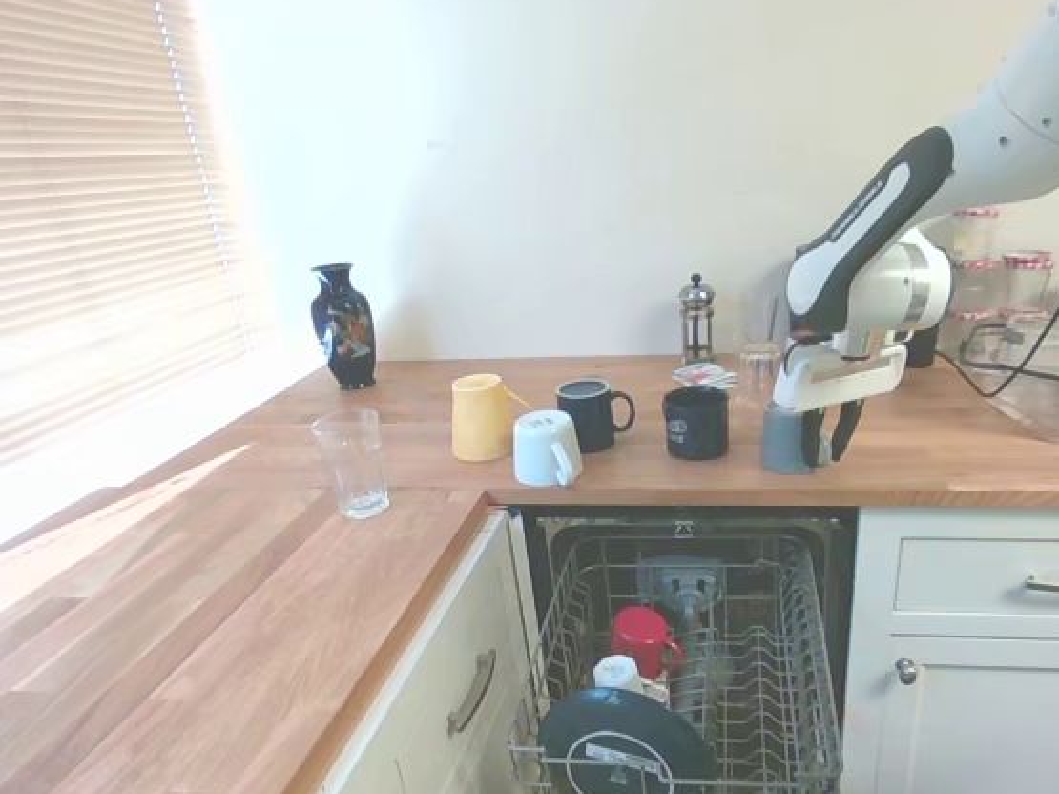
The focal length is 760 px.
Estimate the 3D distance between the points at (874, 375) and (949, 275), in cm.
21.0
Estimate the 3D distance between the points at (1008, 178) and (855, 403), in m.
0.419
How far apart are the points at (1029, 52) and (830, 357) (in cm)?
41.4
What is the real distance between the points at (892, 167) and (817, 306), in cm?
15.5
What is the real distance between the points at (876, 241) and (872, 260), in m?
0.028
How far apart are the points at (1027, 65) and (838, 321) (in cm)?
28.6
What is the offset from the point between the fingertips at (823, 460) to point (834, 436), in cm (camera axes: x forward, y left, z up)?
-0.3, -1.5, 3.4
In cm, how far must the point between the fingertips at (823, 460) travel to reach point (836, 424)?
5.3
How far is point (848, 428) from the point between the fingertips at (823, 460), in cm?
5.7
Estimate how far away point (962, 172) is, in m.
0.638
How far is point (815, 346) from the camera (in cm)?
93.5
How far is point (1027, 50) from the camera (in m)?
0.573
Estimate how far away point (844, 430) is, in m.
1.028
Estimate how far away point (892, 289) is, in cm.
79.3
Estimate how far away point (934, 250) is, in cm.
81.6
